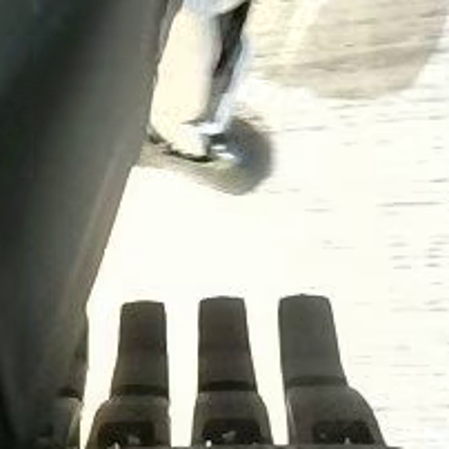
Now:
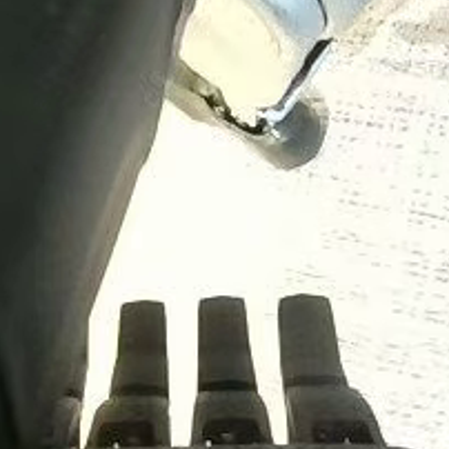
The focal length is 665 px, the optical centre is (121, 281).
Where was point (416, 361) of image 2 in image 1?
[434, 356]
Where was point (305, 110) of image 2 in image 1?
[245, 127]
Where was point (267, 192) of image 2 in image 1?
[231, 218]
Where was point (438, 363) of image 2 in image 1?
out of view
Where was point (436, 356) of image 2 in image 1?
out of view
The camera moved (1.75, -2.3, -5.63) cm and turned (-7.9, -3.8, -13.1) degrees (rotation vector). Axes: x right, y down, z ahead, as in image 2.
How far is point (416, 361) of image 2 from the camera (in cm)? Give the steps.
Same point in image 1: (434, 356)
Lens distortion: small
Corrected for the turn = (434, 356) rotated by (7.9, 3.8, 13.1) degrees = (469, 341)
Parallax in x = 469 − 416 = 53 px
Pixels from centre = 469 − 121 = 348 px
Depth = (focal length × move right − pixels from centre × move ahead) / parallax = (665 × 1.75 − 348 × (-5.63)) / 53 = (1163.75 − (-1959.24)) / 53 = 3122.99 / 53 = 58.9 cm
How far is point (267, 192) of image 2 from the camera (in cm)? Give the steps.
Same point in image 1: (231, 218)
Lens distortion: small
Corrected for the turn = (231, 218) rotated by (7.9, 3.8, 13.1) degrees = (302, 156)
Parallax in y = 156 − 192 = -36 px
Pixels from centre = 156 − 281 = -125 px
Depth = (focal length × move down − pixels from centre × move ahead) / parallax = (665 × (-2.3) − (-125) × (-5.63)) / (-36) = (-1529.5 − 703.75) / (-36) = -2233.25 / (-36) = 62.0 cm
